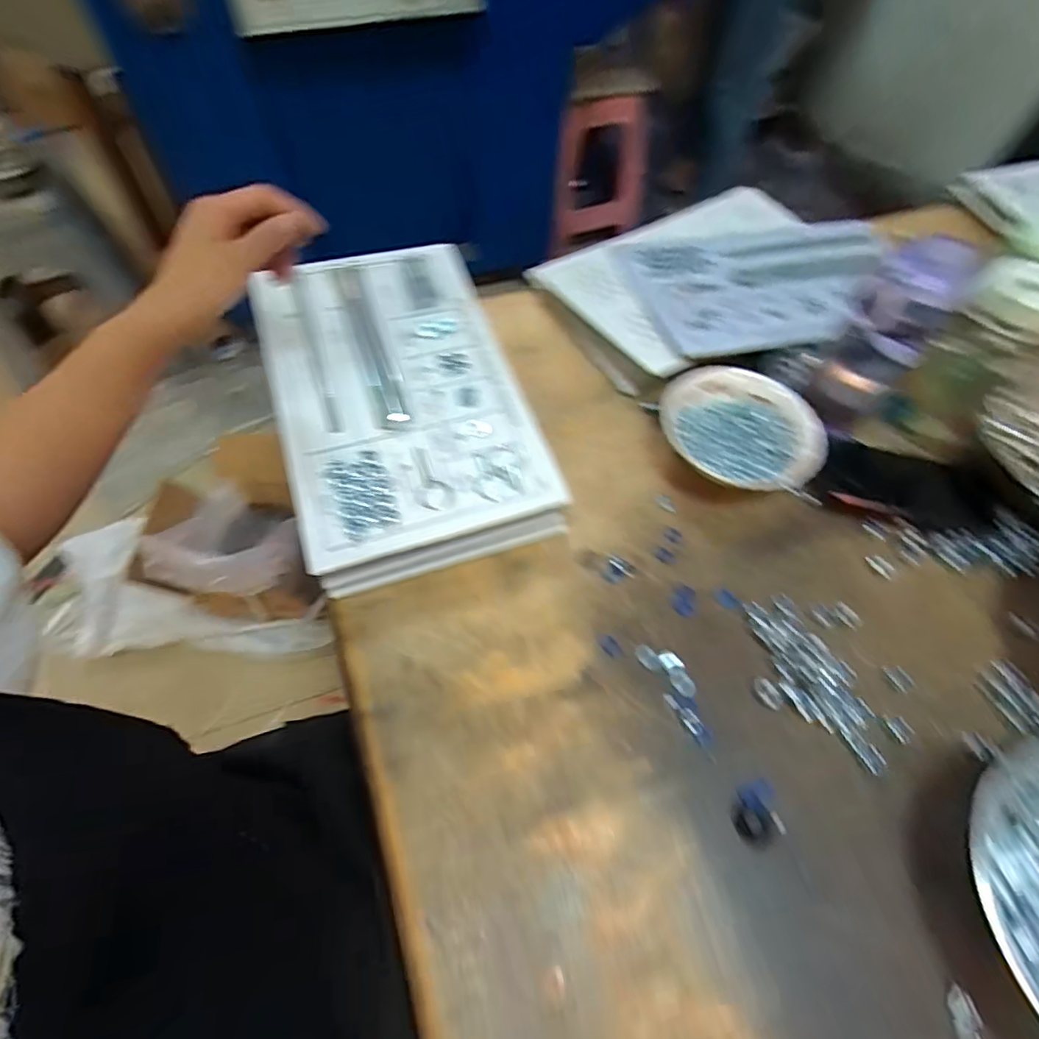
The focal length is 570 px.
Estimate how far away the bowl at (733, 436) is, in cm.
58.4
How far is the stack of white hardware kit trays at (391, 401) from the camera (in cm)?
58.2
